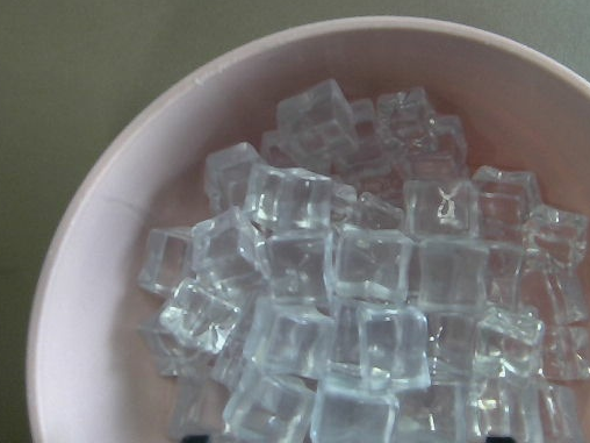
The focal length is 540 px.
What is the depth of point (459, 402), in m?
0.186
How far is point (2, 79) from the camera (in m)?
0.241
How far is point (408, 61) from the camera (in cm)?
17.3
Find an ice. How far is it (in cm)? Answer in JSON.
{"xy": [167, 263], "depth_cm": 20.0}
